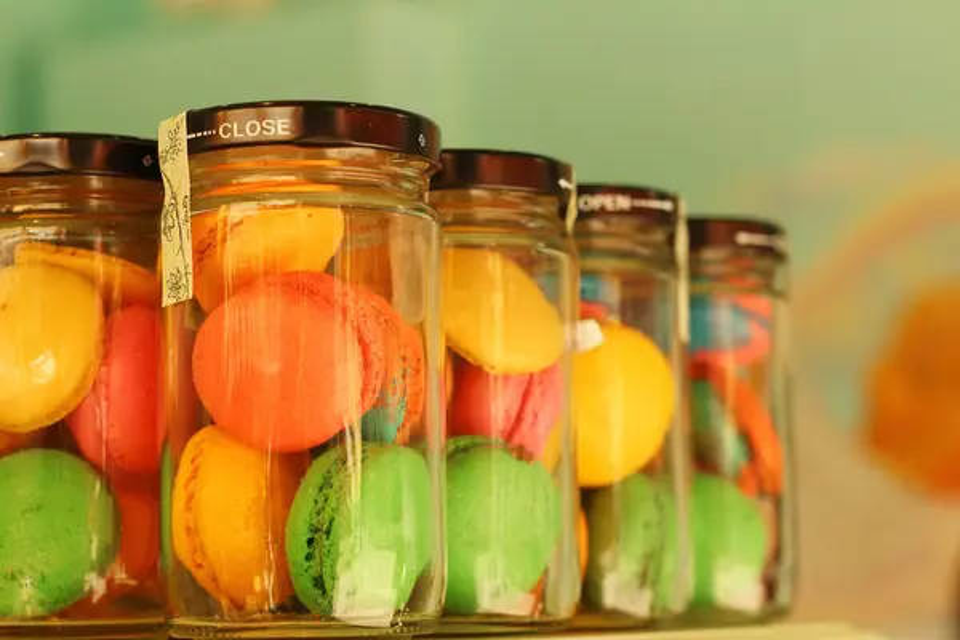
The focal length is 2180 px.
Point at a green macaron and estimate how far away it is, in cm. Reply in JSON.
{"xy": [360, 530], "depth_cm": 52.3}
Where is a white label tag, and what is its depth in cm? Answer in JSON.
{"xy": [175, 212], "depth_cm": 54.2}
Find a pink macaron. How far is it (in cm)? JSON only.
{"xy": [124, 397], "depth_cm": 55.7}
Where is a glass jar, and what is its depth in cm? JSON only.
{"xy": [508, 389], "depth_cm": 58.3}
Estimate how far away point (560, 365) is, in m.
0.601
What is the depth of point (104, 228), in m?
0.564
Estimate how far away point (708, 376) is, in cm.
69.5
